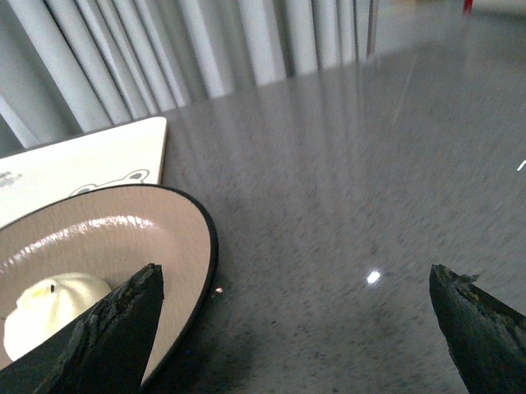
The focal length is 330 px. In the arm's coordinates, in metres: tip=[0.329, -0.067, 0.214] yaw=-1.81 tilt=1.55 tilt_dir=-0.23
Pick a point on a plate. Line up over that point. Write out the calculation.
Plate: pixel (104, 233)
Spot straight below the gripper: below the picture
Gap right in the picture: about -0.163 m
Gap up in the picture: about 0.148 m
Picture right, in the arm's axes = (cos(yaw), sin(yaw)) = (cos(-1.81), sin(-1.81)) = (-0.237, -0.972)
Picture up, in the arm's axes = (-sin(yaw), cos(yaw)) = (0.972, -0.237)
Move = gap right * picture right + gap up * picture up = -0.163 * (-0.237, -0.972) + 0.148 * (0.972, -0.237) = (0.182, 0.123) m
Target = tip + move = (0.329, -0.067) + (0.182, 0.123) = (0.511, 0.056) m
Distance to move = sqrt(0.182^2 + 0.123^2) = 0.220 m
Lined up before moving (within 0.02 m)? 0.220 >= 0.02, so no
